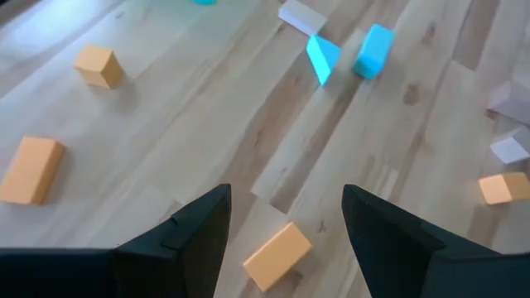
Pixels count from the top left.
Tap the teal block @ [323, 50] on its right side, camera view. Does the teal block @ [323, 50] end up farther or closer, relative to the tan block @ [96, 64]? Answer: closer
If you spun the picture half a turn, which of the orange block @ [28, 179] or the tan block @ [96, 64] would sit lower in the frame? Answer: the tan block
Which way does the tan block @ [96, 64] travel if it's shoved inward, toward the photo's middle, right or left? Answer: right
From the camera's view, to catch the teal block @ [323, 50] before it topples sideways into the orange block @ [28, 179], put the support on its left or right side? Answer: left
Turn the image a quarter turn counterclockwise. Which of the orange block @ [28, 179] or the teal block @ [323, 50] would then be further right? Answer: the orange block
